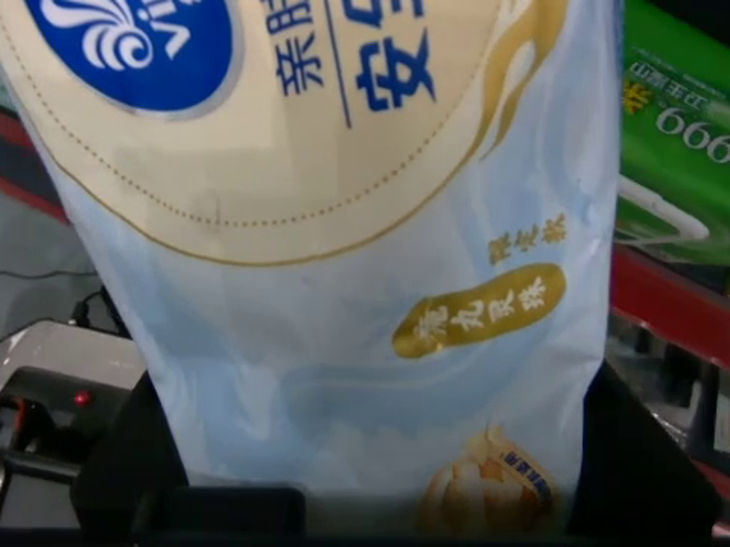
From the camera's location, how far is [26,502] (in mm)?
271

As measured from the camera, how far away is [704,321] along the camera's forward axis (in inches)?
12.96

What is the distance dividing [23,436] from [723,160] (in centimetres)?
106.5

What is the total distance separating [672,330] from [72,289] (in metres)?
1.153

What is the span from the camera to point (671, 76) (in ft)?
0.725

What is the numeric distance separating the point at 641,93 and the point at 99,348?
91.8 centimetres

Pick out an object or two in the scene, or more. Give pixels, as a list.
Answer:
- pack (341, 260)

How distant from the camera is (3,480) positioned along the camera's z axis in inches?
10.58

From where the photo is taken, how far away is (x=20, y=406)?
0.863 metres

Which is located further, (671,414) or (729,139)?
(671,414)

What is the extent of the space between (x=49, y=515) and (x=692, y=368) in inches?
29.42

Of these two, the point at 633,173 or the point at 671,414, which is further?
the point at 671,414

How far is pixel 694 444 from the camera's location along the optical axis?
0.704 m

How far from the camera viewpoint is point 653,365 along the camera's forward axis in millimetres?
706

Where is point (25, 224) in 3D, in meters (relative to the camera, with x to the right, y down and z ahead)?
(-0.783, -0.114, 1.095)

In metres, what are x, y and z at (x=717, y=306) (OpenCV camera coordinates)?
(0.212, 0.020, 0.321)

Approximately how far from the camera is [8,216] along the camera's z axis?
1.092 meters
